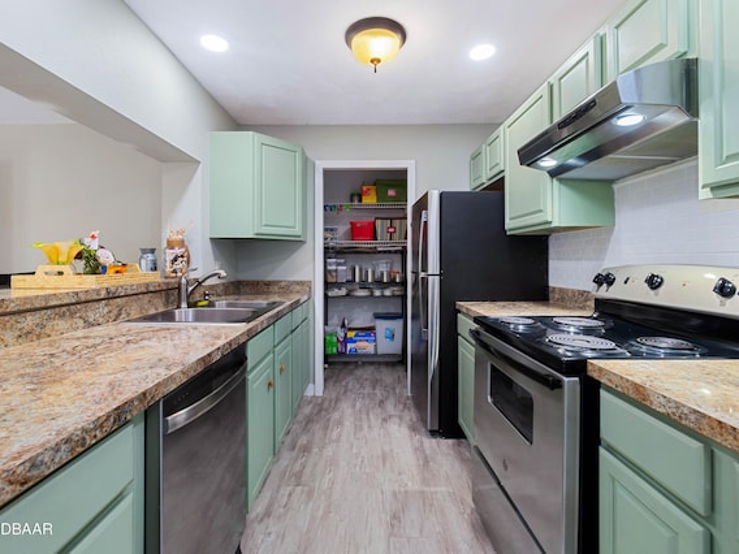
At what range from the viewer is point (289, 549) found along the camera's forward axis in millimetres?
1422

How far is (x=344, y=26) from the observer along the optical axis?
6.06 ft

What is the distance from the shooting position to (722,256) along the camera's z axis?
130 cm

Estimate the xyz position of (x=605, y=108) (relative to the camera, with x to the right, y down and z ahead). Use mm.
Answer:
(746, -533, 1114)

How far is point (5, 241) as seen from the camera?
10.5 ft

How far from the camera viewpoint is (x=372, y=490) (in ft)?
5.87

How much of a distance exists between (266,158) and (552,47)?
2.03 metres

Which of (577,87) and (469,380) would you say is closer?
(577,87)

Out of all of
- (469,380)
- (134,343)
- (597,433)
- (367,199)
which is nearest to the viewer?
(597,433)

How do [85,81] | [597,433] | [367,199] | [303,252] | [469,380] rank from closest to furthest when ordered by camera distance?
[597,433] → [85,81] → [469,380] → [303,252] → [367,199]

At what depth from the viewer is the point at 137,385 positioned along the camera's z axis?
2.54 ft

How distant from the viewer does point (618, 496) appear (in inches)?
34.8

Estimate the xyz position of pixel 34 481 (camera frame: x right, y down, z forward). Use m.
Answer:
(-0.48, 0.29, 0.49)

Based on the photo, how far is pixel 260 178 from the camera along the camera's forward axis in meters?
2.67

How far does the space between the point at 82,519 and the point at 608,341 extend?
144cm

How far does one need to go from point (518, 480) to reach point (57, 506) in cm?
127

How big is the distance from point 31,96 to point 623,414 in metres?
2.37

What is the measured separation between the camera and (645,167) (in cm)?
162

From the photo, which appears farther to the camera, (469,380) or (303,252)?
(303,252)

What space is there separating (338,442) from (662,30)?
2.47m

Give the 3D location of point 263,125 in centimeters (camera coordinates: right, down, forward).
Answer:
(-97, -139, 319)

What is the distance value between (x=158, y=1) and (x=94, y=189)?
2.18m

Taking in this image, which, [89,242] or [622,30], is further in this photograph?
[89,242]
